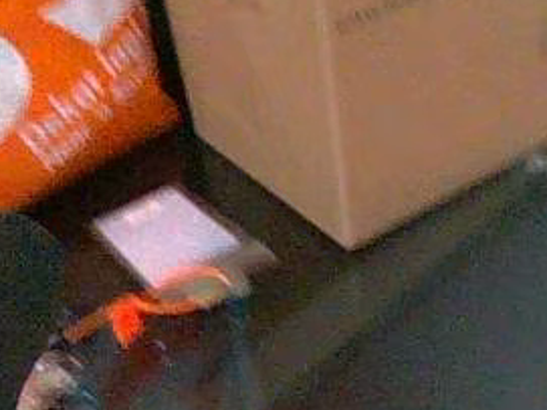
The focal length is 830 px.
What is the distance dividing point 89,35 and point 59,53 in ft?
0.073

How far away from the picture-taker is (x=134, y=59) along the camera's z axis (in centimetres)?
50.3

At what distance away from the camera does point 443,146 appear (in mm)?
437

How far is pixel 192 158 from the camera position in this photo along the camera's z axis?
1.725 feet

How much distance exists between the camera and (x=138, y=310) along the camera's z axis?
41.2 centimetres

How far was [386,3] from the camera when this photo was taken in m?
0.371

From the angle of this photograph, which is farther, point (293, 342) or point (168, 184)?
point (168, 184)

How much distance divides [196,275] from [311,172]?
81mm

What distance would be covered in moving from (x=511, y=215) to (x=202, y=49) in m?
0.199

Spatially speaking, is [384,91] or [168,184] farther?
[168,184]

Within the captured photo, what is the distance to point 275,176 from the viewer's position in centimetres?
46.1

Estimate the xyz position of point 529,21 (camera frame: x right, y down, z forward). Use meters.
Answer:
(0.134, -0.096, 0.430)

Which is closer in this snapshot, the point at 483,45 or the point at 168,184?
the point at 483,45

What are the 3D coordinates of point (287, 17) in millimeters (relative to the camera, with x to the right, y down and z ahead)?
(6, -87, 381)

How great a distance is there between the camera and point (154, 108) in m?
0.533

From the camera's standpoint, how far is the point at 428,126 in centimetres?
42.4

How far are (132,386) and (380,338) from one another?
0.122 m

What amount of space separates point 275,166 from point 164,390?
0.143 metres

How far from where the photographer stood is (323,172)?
1.374 ft

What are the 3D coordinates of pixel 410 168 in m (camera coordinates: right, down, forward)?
(0.072, -0.018, 0.431)

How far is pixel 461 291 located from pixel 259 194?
5.06 inches
